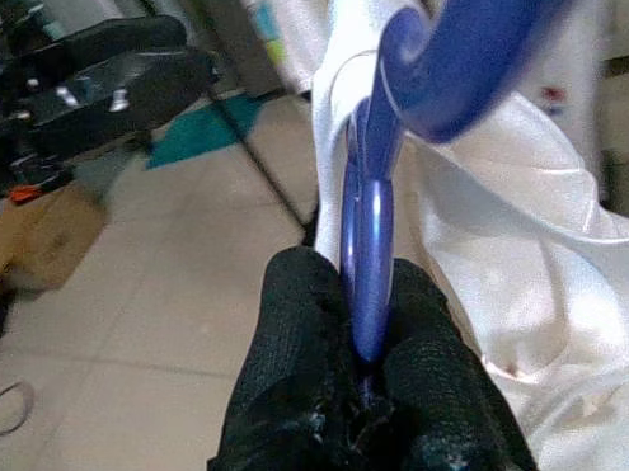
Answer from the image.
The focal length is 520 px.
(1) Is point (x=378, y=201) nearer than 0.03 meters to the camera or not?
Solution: no
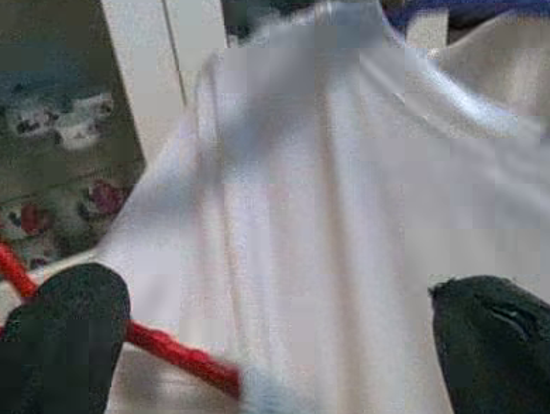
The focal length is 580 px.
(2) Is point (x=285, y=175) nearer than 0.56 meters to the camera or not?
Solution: yes
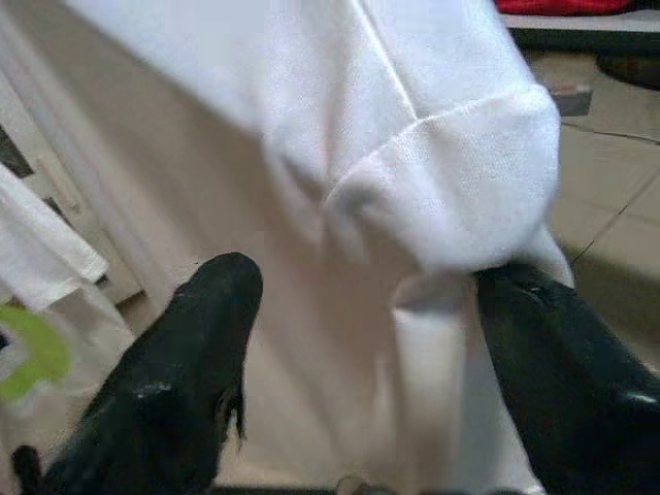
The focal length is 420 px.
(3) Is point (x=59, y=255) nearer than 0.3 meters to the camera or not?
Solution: no
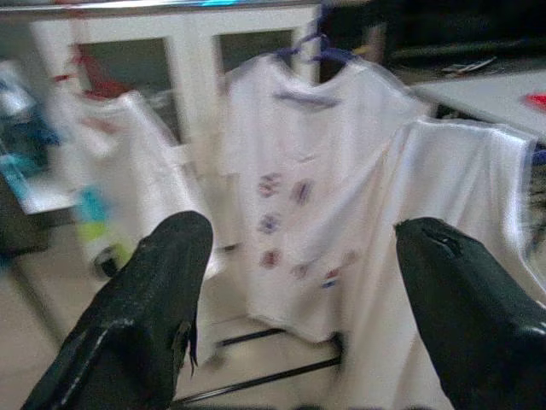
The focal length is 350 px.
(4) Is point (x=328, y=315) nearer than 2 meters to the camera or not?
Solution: yes
